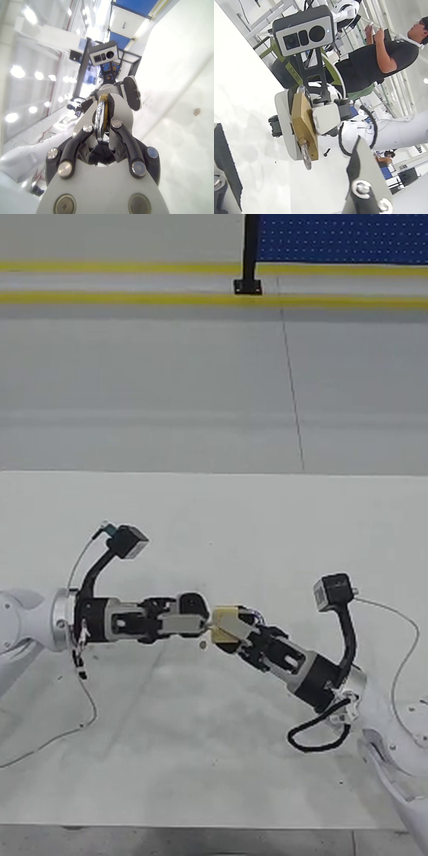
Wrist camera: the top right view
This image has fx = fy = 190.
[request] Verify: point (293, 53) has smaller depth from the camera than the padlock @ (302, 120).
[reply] No
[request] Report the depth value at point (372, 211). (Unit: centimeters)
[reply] 7.7
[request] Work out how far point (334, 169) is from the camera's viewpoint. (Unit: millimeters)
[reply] 3355
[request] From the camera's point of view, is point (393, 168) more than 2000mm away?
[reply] Yes
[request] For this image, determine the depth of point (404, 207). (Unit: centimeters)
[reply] 36.7
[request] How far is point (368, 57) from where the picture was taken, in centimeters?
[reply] 199.5
